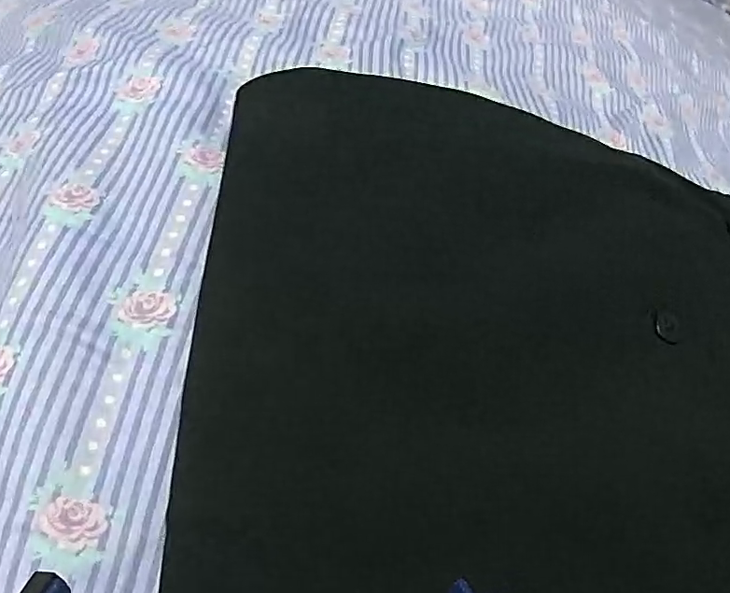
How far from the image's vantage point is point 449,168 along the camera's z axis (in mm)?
315

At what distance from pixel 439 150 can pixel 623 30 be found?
45.6 cm

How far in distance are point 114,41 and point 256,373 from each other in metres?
0.320

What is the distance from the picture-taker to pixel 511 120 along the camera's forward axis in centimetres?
34.9

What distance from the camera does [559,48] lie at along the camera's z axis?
49.9cm

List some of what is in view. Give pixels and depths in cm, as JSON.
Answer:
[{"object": "folded black pants", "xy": [482, 402], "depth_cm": 23.8}]

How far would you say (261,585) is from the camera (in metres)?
0.170

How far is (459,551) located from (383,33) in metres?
0.395

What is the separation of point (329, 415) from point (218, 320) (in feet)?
0.202

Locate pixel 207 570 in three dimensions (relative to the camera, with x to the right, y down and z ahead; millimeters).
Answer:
(-51, 90, 170)

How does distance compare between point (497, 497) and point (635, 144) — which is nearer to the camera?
point (497, 497)

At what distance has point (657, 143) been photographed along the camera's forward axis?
42.9 centimetres

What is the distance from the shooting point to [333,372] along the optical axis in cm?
23.2

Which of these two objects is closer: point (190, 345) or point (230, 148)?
point (190, 345)

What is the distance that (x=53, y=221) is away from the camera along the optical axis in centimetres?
25.6

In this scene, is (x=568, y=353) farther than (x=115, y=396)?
Yes

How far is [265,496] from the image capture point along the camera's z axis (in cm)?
19.1

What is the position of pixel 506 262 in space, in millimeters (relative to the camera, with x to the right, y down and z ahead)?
(71, -19, 285)
